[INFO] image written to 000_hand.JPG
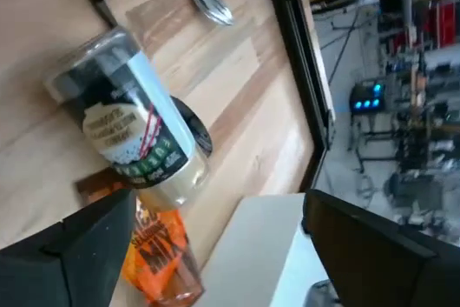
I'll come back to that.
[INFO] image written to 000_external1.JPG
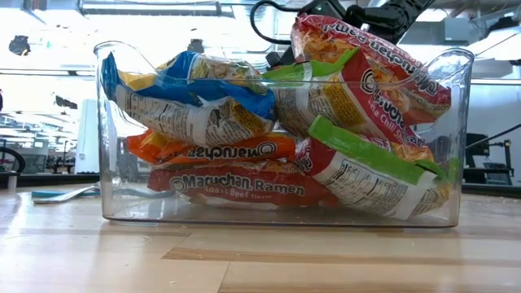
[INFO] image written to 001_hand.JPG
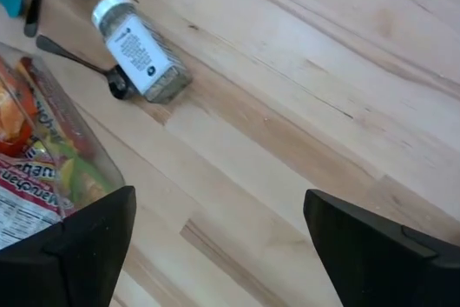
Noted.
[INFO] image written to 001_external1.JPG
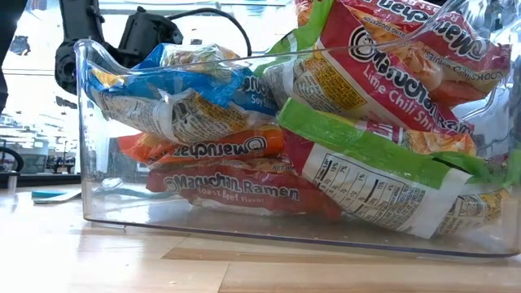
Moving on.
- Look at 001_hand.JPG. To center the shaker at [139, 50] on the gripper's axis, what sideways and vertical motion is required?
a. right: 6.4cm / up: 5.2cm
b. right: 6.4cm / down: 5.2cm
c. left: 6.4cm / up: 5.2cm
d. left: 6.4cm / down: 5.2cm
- c
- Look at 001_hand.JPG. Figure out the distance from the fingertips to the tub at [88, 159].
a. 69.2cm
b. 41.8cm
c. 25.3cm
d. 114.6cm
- c
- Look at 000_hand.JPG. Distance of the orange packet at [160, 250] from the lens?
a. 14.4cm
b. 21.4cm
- b
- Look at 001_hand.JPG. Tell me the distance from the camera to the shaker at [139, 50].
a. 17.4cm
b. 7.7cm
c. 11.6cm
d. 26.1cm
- d
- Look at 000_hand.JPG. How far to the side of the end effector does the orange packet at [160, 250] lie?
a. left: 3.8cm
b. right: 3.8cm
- a
